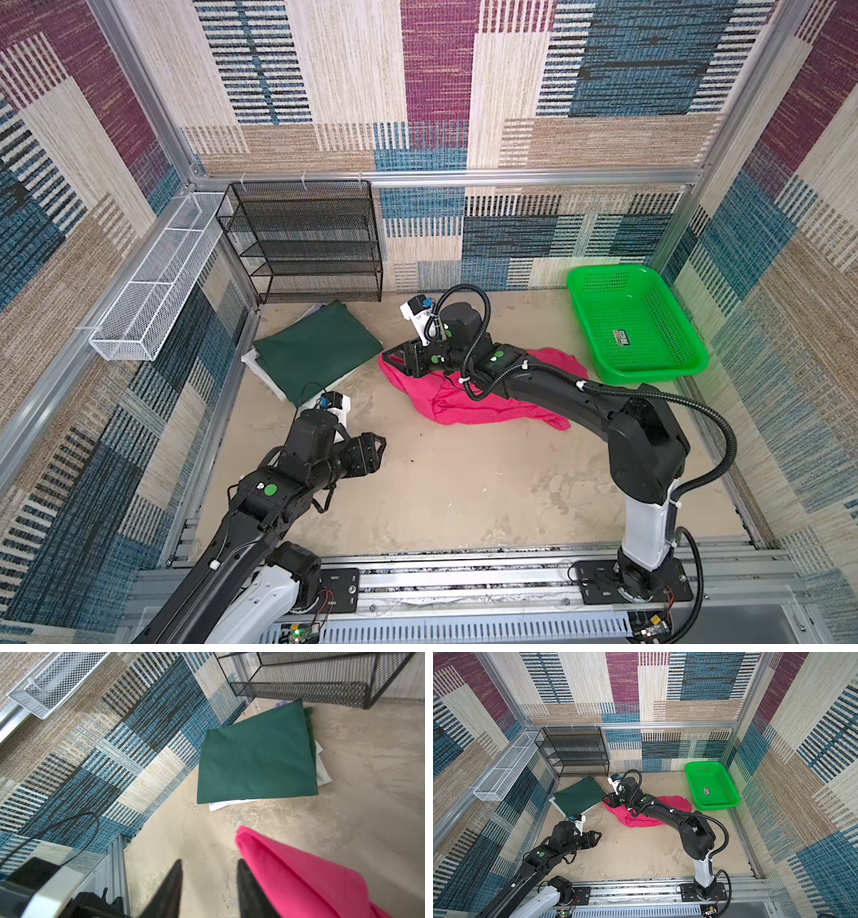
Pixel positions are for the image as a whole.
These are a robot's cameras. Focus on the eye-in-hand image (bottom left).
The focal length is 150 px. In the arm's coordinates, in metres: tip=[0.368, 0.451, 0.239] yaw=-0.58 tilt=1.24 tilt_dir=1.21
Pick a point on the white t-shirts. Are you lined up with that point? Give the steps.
White t-shirts: pixel (323, 774)
Where the gripper would land if lowered straight down: (281, 898)
Gap right in the image ≈ 0.134 m
Gap up in the image ≈ 0.171 m
Image right, in the arm's axes = (cos(yaw), sin(yaw)) = (cos(-0.58), sin(-0.58)) = (0.836, -0.548)
Image up, in the arm's axes = (-sin(yaw), cos(yaw)) = (0.548, 0.836)
Move = gap right × image right + gap up × image up = 0.134 × (0.836, -0.548) + 0.171 × (0.548, 0.836) = (0.206, 0.070) m
Target = tip + move = (0.368, 0.451) + (0.206, 0.070) = (0.574, 0.521) m
Distance to move = √(0.206² + 0.070²) = 0.218 m
Lined up (within 0.02 m)? 0.218 ≥ 0.02, so no
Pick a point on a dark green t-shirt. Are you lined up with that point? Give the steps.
Dark green t-shirt: pixel (255, 756)
Where the gripper would land if lowered straight down: (281, 898)
Gap right in the image ≈ 0.032 m (measured parallel to the ground, though from here the point appears left of the landing spot)
Gap up in the image ≈ 0.232 m
Image right, in the arm's axes = (cos(yaw), sin(yaw)) = (cos(-0.58), sin(-0.58)) = (0.836, -0.548)
Image up, in the arm's axes = (-sin(yaw), cos(yaw)) = (0.548, 0.836)
Move = gap right × image right + gap up × image up = 0.032 × (0.836, -0.548) + 0.232 × (0.548, 0.836) = (0.154, 0.176) m
Target = tip + move = (0.368, 0.451) + (0.154, 0.176) = (0.522, 0.627) m
Distance to move = √(0.154² + 0.176²) = 0.234 m
Lined up (within 0.02 m)? 0.234 ≥ 0.02, so no
